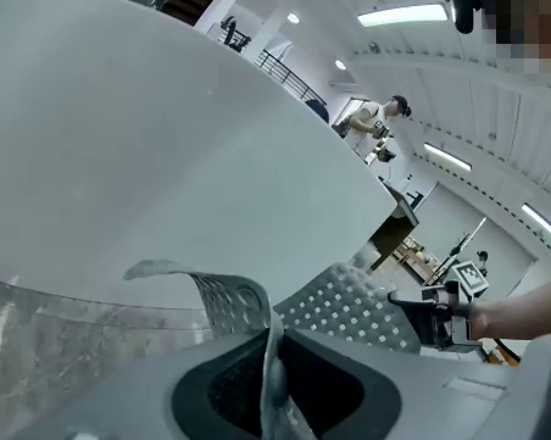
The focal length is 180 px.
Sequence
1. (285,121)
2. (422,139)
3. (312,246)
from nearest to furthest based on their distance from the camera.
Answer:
(285,121), (312,246), (422,139)

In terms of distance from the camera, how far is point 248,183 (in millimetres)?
333

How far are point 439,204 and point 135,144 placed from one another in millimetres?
6395

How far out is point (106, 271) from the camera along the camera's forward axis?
30.0cm

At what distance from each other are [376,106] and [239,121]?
2.024m

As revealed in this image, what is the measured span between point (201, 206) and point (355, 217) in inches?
17.06

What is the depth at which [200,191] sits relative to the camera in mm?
305

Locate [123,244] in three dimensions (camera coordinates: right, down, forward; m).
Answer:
(-0.290, 0.040, 0.292)

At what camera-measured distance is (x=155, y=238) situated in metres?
0.316

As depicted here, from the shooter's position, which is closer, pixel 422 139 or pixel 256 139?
pixel 256 139

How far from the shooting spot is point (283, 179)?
1.172 feet

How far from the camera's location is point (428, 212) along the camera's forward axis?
452.1 centimetres

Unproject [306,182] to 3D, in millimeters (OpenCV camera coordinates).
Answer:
(65, -80, 382)

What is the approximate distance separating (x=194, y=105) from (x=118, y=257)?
317 millimetres

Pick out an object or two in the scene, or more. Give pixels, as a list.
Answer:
- mat (352, 305)

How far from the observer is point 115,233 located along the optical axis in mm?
273

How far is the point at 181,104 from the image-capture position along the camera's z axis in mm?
218

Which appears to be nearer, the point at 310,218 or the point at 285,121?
the point at 285,121
